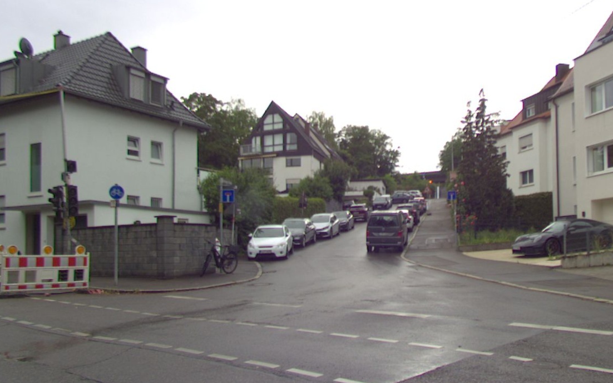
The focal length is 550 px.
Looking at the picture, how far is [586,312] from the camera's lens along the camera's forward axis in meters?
8.98

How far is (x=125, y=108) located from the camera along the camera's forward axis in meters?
27.7

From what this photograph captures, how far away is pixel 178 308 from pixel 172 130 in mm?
19765

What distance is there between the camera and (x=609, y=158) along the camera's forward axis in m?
26.3

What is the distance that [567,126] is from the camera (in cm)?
3120

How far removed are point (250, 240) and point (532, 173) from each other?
25.9 meters

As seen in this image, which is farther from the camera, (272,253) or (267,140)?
(267,140)

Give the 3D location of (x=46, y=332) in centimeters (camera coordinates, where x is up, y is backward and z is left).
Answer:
(-230, -958, 433)

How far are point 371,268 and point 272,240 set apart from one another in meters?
5.77

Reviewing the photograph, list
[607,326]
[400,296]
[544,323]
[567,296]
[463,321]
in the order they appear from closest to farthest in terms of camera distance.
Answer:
1. [607,326]
2. [544,323]
3. [463,321]
4. [567,296]
5. [400,296]

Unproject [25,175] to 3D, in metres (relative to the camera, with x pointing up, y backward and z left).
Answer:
(0.63, -26.89, 12.87)

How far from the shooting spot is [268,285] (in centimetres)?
1644

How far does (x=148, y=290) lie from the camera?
1561 cm

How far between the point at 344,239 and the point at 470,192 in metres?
9.21

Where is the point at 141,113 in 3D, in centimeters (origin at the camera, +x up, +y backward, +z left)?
(367, -2837, 803)

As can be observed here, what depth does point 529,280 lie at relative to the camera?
14.7m

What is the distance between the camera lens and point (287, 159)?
69.8 metres

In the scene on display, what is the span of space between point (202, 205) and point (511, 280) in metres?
20.7

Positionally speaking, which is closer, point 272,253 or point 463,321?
point 463,321

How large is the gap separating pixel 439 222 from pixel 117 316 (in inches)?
1462

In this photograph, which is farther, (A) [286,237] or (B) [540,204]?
(B) [540,204]

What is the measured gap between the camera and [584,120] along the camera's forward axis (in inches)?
1085

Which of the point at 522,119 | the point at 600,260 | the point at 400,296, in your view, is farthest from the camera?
the point at 522,119
